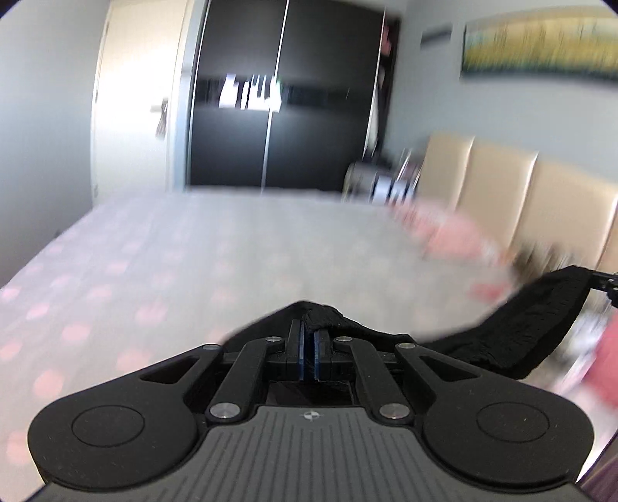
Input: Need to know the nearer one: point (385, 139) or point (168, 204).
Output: Point (168, 204) is closer.
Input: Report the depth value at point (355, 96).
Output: Point (355, 96) sits about 2.31 m away.
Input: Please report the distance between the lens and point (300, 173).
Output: Maybe 2.55 m.
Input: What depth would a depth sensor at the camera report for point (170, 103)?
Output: I'd estimate 1.99 m.
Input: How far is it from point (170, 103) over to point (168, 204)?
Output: I get 1.39 m.
